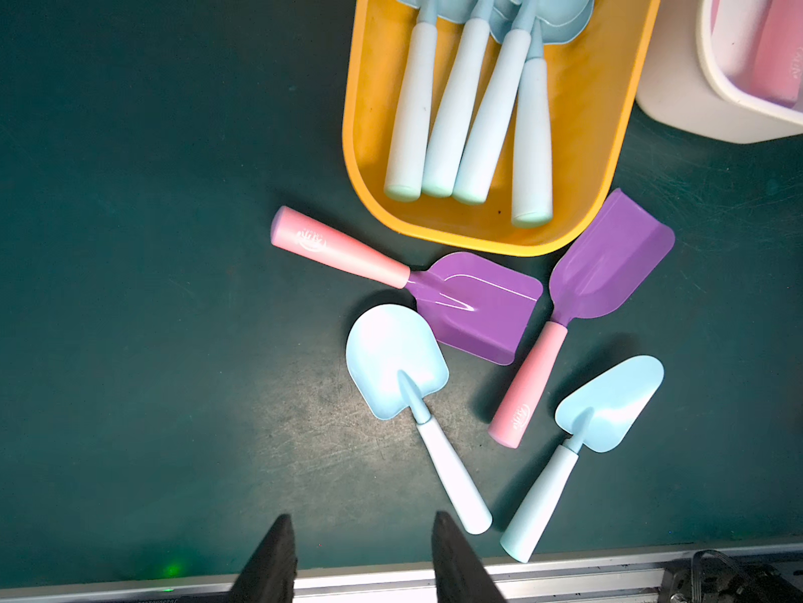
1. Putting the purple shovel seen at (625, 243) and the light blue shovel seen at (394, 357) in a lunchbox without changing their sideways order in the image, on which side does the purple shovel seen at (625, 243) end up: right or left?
right
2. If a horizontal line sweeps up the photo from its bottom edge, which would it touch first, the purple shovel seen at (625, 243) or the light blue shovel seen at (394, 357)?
the light blue shovel
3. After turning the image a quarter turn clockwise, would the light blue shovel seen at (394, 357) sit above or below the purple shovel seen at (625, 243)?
above
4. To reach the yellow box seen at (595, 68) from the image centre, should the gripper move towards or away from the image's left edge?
away from
